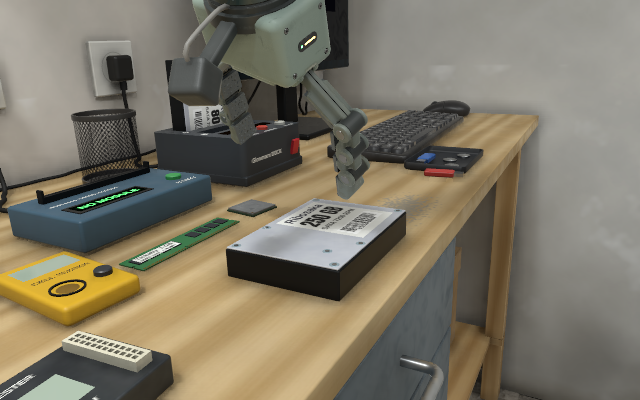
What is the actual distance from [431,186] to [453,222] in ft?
0.41

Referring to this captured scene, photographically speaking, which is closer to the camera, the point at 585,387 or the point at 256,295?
the point at 256,295

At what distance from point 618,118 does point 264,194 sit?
907 millimetres

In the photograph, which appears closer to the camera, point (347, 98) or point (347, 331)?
point (347, 331)

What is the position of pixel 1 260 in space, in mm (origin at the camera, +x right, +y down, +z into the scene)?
(-288, 55, 461)

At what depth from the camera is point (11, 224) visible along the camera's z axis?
507 mm

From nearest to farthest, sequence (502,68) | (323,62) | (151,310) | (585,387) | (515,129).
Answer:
(151,310), (515,129), (323,62), (502,68), (585,387)

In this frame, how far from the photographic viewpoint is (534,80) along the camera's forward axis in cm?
119.8

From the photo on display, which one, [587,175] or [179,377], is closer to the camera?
[179,377]

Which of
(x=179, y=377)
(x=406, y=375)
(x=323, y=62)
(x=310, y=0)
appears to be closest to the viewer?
(x=179, y=377)

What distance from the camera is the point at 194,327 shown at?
341 millimetres

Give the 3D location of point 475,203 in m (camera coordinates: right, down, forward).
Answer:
(0.192, 0.004, 0.630)

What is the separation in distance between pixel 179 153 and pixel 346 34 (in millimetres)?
661

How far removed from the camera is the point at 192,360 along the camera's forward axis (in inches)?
12.03

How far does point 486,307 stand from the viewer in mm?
1410

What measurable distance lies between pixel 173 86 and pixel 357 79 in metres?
1.15

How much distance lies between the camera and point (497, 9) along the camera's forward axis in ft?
3.92

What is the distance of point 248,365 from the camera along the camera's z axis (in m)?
0.30

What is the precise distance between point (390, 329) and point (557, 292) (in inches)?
42.35

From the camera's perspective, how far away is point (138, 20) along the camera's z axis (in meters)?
0.86

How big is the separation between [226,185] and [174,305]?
329 millimetres

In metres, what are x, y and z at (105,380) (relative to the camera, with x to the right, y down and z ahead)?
(-0.109, 0.092, 0.259)

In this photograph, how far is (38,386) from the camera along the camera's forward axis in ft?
0.84
